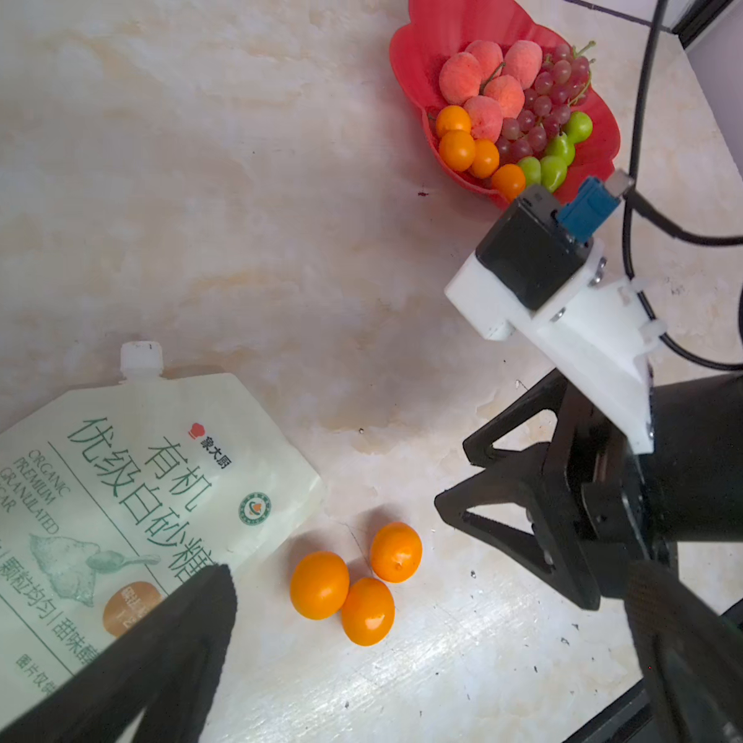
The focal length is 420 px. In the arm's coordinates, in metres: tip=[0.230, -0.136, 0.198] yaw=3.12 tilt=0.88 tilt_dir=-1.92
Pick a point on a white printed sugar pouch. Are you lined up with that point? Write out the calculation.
White printed sugar pouch: at (149, 478)
Going straight down, the gripper lands at: (309, 544)
Gap right in the picture ≈ -0.092 m
Gap up in the picture ≈ 0.034 m
Picture right, in the arm's axes = (cos(yaw), sin(yaw)) = (cos(3.12), sin(3.12)) = (-1.000, 0.022)
Picture up, in the arm's axes = (-sin(yaw), cos(yaw)) = (-0.022, -1.000)
Move = gap right · picture right + gap up · picture up = -0.092 · (-1.000, 0.022) + 0.034 · (-0.022, -1.000) = (0.091, -0.036) m
Target = tip + move = (0.230, -0.136) + (0.091, -0.036) = (0.321, -0.172) m
Distance to move = √(0.091² + (-0.036)²) = 0.098 m
Lined up (within 0.02 m)? 0.098 ≥ 0.02, so no
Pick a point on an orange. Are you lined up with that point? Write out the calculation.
Orange: at (322, 576)
Going straight down, the gripper lands at: (309, 544)
Gap right in the picture ≈ 0.004 m
Gap up in the picture ≈ -0.015 m
Picture right, in the arm's axes = (cos(yaw), sin(yaw)) = (cos(3.12), sin(3.12)) = (-1.000, 0.022)
Picture up, in the arm's axes = (-sin(yaw), cos(yaw)) = (-0.022, -1.000)
Move = gap right · picture right + gap up · picture up = 0.004 · (-1.000, 0.022) + (-0.015) · (-0.022, -1.000) = (-0.004, 0.015) m
Target = tip + move = (0.230, -0.136) + (-0.004, 0.015) = (0.226, -0.121) m
Distance to move = √((-0.004)² + 0.015²) = 0.016 m
Lined up (within 0.02 m)? 0.016 < 0.02, so yes
